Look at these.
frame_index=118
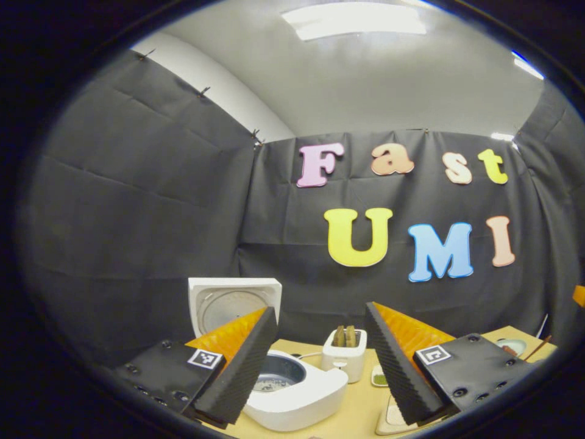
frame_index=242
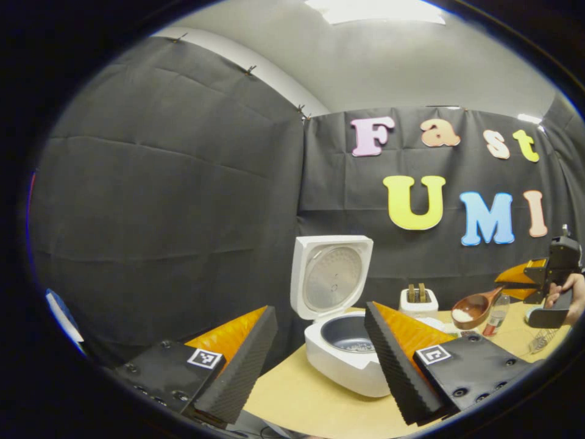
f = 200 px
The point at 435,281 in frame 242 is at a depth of 0.73 meters.
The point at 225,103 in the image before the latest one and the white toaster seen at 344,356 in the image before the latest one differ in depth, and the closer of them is the white toaster seen at 344,356 in the image before the latest one.
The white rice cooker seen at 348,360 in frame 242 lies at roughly 0.30 meters from the camera.
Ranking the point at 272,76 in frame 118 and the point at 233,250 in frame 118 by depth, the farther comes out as the point at 272,76 in frame 118.
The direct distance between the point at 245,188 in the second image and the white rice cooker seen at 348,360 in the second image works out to 0.86 meters.
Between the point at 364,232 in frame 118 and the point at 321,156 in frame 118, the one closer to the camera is the point at 364,232 in frame 118.
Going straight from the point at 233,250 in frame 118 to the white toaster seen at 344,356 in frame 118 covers 0.91 meters.
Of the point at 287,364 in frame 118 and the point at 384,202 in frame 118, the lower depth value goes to the point at 287,364 in frame 118.
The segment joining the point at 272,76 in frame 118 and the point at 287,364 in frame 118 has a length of 3.02 meters.
